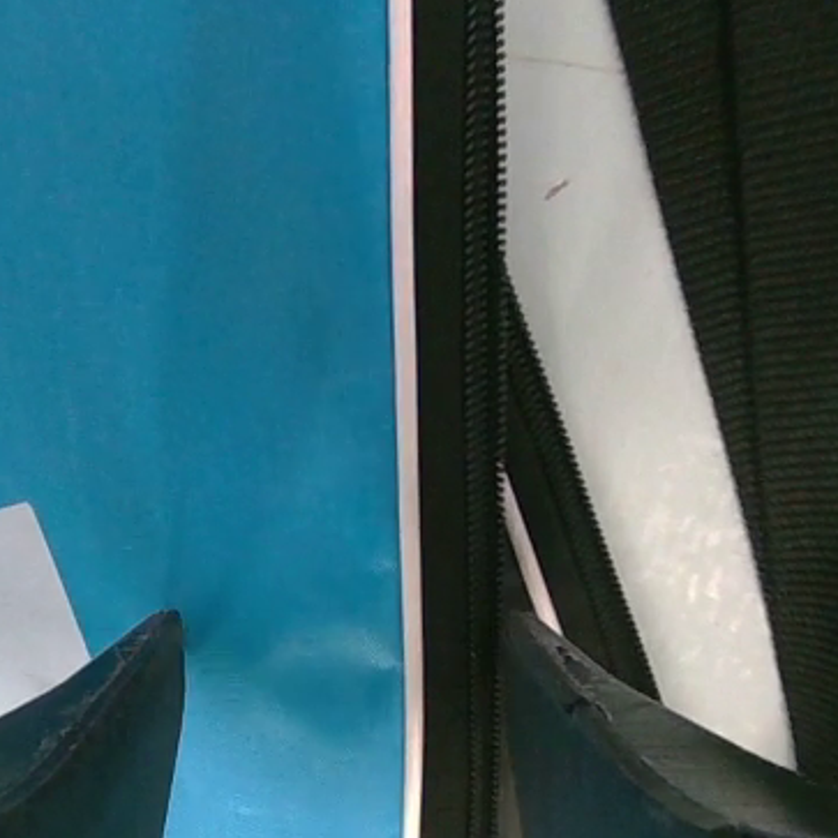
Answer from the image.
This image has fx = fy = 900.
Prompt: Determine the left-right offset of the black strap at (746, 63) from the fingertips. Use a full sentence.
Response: The horizontal offset in the image from the tool tip to the black strap at (746, 63) is 6.3 cm right.

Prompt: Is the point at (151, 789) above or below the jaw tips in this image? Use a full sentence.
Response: In the image, the point at (151, 789) is below the jaw tips.

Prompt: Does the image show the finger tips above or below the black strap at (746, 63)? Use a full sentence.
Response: The finger tips appear below the black strap at (746, 63) in the image.

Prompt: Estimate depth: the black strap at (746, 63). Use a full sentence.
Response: From the look of it, the black strap at (746, 63) is 13.7 cm from the camera.

